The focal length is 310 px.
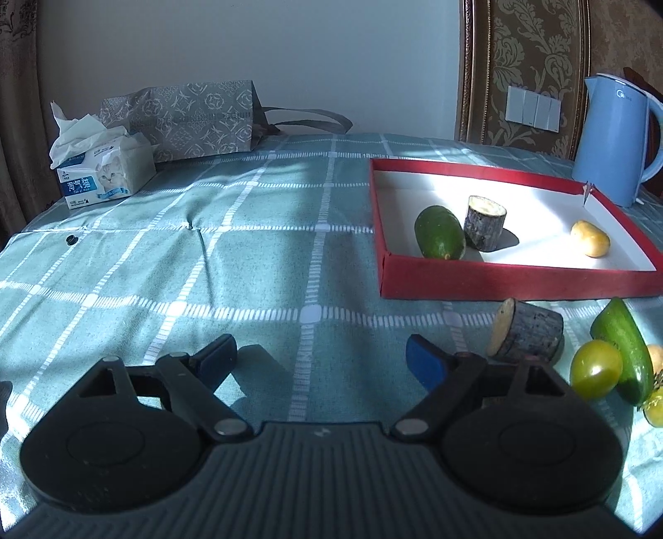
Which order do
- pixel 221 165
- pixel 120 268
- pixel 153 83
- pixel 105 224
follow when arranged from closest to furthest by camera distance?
pixel 120 268 → pixel 105 224 → pixel 221 165 → pixel 153 83

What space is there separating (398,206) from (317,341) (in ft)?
0.584

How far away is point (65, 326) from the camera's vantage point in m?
0.169

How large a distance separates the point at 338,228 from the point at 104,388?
0.220m

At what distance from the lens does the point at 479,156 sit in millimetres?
468

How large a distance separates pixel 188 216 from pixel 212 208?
27 millimetres

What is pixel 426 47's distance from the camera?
54.2 centimetres

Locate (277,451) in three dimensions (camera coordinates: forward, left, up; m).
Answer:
(0.052, 0.009, -0.037)

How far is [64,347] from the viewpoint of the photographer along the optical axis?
15.2 cm

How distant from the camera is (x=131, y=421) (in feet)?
0.175

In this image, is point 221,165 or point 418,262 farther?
point 221,165

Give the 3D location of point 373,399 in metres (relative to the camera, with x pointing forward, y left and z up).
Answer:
(0.135, -0.024, -0.065)

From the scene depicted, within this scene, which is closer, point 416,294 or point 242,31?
point 416,294

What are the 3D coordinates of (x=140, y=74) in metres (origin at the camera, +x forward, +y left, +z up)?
(0.609, 0.489, 0.509)

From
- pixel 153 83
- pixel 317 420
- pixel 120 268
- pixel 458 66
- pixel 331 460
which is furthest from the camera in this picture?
pixel 153 83

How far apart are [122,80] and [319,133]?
60.9cm

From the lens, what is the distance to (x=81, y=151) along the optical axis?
31.5cm

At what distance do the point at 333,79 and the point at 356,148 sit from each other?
0.269 m

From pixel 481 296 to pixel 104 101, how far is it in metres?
0.611

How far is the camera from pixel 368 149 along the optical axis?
0.475 metres

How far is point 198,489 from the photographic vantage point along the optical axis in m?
0.039

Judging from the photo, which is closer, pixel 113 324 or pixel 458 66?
pixel 113 324

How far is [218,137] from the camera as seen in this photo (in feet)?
1.425
